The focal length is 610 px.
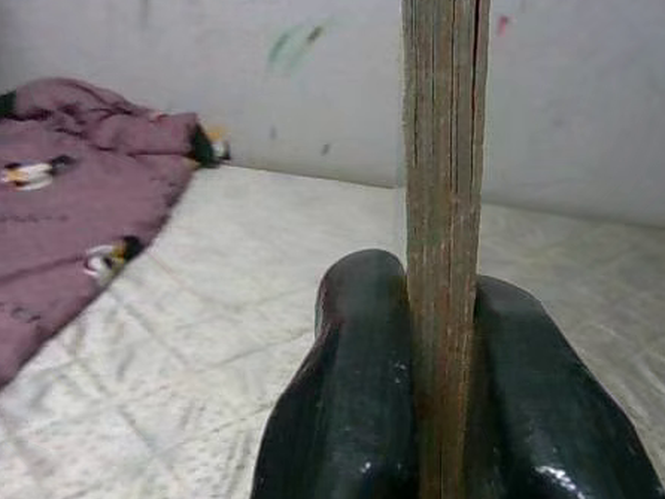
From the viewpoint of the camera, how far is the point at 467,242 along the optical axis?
0.077 meters

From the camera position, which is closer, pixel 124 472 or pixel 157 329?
pixel 124 472

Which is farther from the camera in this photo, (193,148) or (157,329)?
(193,148)

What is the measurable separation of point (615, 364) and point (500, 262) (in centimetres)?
30.8

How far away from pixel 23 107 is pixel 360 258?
1368 mm

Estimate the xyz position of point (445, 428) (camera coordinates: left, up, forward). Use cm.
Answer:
(-1.5, -2.4, 8.0)

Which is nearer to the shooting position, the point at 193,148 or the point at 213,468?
the point at 213,468

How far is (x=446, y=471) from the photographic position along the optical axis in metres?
0.081

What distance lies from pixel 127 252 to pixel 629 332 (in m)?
0.780

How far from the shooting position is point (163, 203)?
1.078m

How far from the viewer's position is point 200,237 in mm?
1035

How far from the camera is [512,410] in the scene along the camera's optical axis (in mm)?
63

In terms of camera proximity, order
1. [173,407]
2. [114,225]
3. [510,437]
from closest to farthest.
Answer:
[510,437]
[173,407]
[114,225]

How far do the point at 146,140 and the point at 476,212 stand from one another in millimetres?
1249

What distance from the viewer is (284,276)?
37.36 inches

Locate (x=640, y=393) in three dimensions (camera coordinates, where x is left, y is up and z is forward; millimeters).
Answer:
(-408, -192, 765)

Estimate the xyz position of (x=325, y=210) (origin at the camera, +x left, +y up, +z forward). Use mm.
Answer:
(11, 76, 1202)

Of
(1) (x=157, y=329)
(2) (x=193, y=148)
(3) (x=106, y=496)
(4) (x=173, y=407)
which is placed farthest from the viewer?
(2) (x=193, y=148)

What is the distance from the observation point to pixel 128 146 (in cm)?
124.1

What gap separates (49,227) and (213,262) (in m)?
0.244

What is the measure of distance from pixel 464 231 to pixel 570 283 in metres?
1.045

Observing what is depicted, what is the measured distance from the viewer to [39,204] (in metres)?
1.006

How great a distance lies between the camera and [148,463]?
59.8 centimetres
